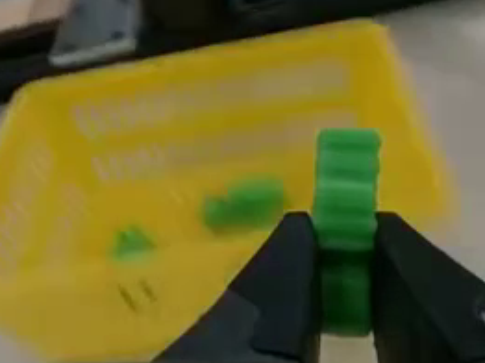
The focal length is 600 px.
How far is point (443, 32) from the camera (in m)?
0.37
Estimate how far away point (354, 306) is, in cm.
9.5
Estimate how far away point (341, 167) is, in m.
0.10
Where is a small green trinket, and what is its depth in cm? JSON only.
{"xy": [343, 202], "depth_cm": 9.9}
